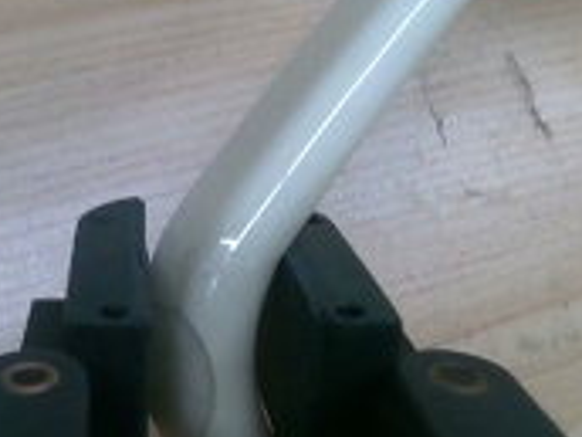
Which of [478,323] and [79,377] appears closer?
[79,377]

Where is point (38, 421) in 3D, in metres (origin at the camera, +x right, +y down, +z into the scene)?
(-0.022, 0.018, 0.060)

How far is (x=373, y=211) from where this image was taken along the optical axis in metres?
0.152

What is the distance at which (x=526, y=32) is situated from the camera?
6.71 inches

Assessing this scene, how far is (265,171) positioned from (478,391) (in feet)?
0.111

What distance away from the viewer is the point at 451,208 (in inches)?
6.16

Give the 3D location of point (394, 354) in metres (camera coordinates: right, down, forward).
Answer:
(0.010, 0.014, 0.079)

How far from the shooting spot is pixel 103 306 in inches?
2.96

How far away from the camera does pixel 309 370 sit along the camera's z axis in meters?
0.080

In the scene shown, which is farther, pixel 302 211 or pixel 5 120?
pixel 5 120

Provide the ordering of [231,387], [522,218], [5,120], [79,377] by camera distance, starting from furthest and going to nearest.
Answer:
[522,218] > [5,120] > [231,387] > [79,377]

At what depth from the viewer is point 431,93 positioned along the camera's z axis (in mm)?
161

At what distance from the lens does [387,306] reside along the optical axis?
8.1 centimetres

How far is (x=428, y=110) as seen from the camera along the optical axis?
16.0 cm

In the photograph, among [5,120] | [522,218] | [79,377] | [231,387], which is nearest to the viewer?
[79,377]

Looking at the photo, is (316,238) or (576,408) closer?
(316,238)

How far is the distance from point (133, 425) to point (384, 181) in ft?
0.298

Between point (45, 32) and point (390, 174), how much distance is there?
0.247 feet

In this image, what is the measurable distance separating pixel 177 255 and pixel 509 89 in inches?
3.95

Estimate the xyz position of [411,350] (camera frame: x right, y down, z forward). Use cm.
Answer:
(1.2, 1.4, 8.1)

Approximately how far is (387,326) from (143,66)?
0.295ft

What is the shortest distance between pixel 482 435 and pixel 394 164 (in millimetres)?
93

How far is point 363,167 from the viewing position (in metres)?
0.154
